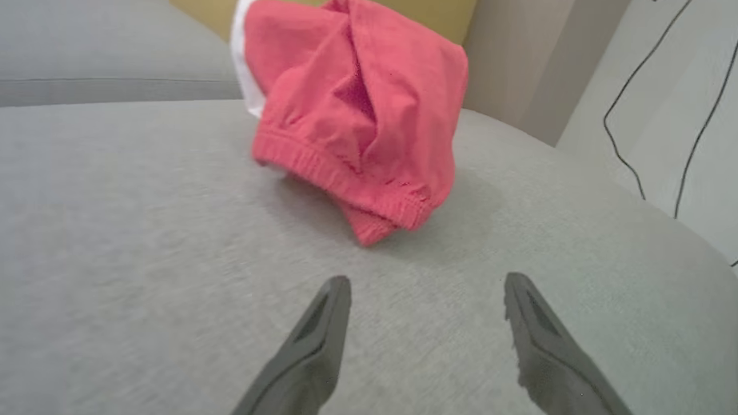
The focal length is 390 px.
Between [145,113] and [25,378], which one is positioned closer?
[25,378]

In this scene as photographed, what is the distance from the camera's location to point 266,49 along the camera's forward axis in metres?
0.230

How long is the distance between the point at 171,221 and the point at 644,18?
34.80 inches

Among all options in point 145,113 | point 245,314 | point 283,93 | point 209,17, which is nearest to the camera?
point 245,314

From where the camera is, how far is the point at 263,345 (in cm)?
16.8

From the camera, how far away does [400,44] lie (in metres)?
0.214

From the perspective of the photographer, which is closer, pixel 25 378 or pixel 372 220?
pixel 25 378

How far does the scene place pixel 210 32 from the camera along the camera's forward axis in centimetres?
72.6

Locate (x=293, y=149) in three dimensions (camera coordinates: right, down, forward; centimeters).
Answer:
(-3.6, -2.8, 19.9)

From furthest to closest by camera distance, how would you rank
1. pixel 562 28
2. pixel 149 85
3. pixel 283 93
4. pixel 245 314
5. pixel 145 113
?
pixel 562 28
pixel 149 85
pixel 145 113
pixel 283 93
pixel 245 314

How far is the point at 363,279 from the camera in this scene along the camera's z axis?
215 mm

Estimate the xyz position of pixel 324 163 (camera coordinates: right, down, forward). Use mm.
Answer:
(-22, -21, 197)

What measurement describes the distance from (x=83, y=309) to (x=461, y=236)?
213 mm

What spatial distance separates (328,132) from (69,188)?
5.86 inches

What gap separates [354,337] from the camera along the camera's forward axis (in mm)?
182

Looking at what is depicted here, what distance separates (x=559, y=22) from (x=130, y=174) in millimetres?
627

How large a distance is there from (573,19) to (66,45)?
0.702 metres

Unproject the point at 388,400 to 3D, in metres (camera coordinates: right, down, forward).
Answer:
(0.008, 0.081, 0.160)

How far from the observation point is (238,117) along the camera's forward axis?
0.371 metres

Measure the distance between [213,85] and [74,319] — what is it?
465 mm

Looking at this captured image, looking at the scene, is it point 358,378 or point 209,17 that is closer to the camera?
point 358,378

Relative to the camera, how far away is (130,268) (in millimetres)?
189

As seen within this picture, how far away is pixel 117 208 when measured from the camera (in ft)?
0.734
